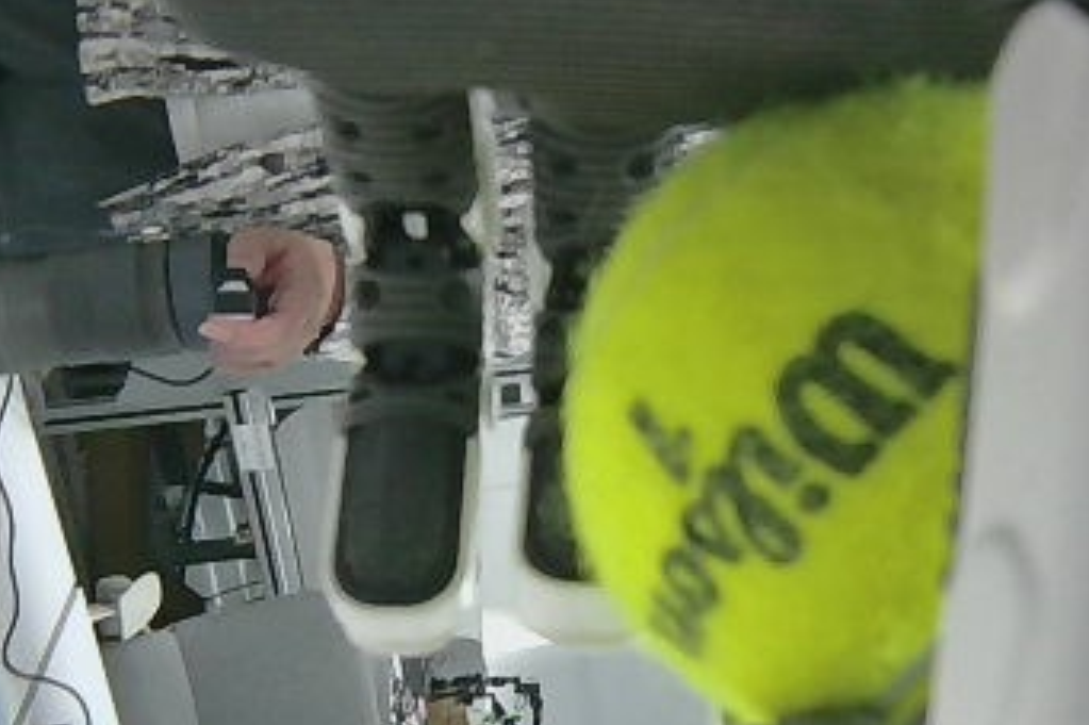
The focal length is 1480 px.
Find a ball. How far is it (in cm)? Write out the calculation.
Position in the image: (771, 372)
Opposite edges: (737, 718), (793, 108)
Span in the image = sqrt((793 - 737)**2 + (718 - 108)**2) = 613 px
True span ~ 4.5 cm
Distance from the camera = focal length * true span / span in the image = 1480 * 4.5 / 613 = 10.9 cm
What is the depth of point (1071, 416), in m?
0.072
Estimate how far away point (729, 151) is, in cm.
10.6
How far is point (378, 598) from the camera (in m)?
0.173
